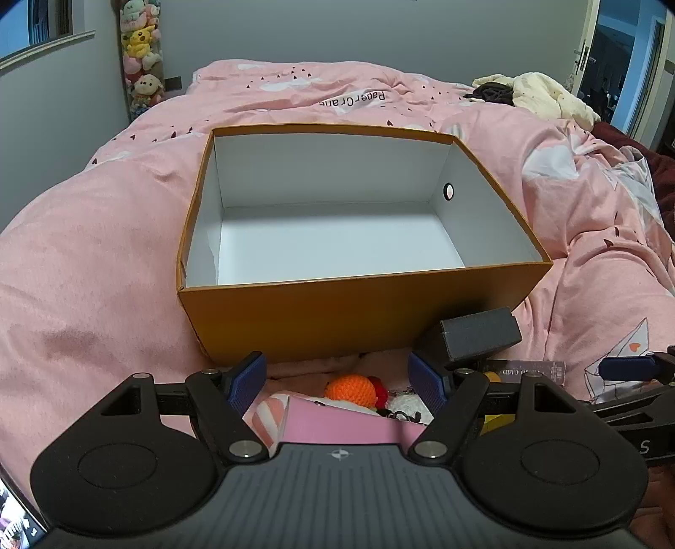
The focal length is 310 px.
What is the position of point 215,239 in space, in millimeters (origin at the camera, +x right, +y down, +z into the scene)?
(-131, -43, 316)

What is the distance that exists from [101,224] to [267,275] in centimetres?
17.9

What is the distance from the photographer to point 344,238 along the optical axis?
1.223 feet

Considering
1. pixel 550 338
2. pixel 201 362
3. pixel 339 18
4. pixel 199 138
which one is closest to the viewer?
pixel 201 362

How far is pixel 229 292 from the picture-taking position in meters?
0.177

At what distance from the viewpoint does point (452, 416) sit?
0.071 m

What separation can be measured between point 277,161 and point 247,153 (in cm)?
3.6

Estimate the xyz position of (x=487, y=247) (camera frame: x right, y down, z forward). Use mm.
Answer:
(168, -37, 322)

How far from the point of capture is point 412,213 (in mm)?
417

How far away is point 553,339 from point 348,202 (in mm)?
306

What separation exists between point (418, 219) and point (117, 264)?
356mm

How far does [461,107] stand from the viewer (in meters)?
0.760

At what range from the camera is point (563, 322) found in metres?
0.273

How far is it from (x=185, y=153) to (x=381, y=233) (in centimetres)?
26.6

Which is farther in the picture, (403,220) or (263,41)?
(263,41)

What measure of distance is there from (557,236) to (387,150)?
0.245m

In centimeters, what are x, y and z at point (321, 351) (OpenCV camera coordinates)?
(-1.3, 5.9, 25.6)

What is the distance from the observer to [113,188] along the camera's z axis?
0.223 meters

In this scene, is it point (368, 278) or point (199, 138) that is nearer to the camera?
point (368, 278)

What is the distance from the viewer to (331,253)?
355mm

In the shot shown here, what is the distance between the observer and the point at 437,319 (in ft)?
0.832

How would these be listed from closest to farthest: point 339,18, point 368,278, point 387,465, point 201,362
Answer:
point 387,465 < point 368,278 < point 201,362 < point 339,18

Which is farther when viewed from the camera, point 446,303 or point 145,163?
point 145,163
